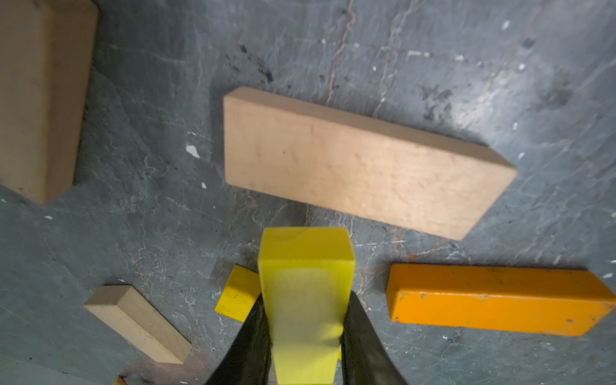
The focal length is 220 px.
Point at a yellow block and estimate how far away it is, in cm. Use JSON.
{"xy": [306, 258], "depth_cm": 6.4}
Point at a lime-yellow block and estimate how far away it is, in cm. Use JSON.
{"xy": [242, 287], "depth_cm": 11.8}
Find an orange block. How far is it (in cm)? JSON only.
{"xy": [546, 301], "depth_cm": 8.9}
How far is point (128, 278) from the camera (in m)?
0.15
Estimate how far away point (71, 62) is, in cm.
6.8
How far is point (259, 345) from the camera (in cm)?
7.6
